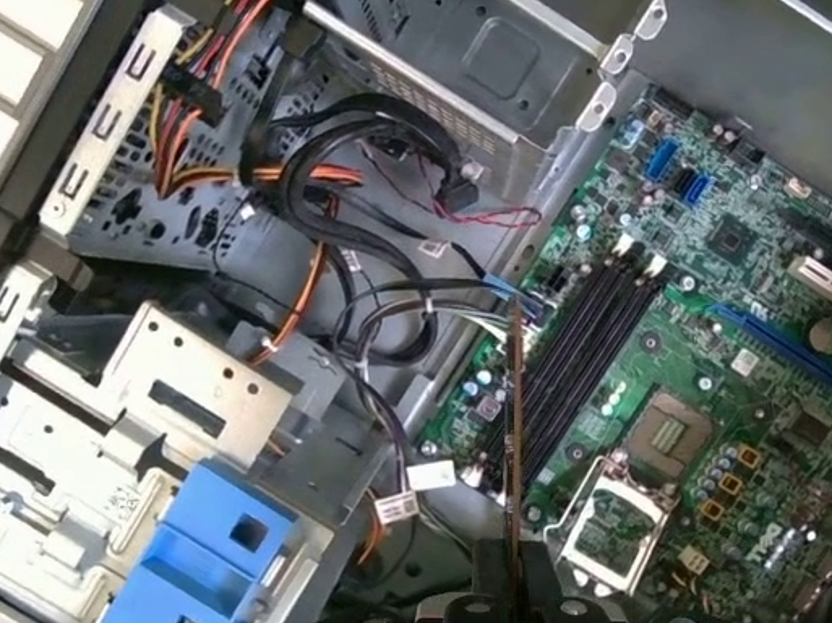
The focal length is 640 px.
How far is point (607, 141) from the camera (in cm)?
35.6
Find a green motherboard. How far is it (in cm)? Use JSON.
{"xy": [750, 398], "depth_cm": 36.2}
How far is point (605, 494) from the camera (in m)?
0.369
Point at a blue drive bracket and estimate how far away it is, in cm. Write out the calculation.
Location: (180, 615)
Edges: (143, 556), (252, 621)
Span in the image = sqrt((252 - 143)^2 + (621 - 556)^2) = 127 px
Real span: about 4.4 cm
Distance = focal length * real span / span in the image = 640 * 4.4 / 127 = 22.2 cm
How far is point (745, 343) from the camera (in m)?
0.358
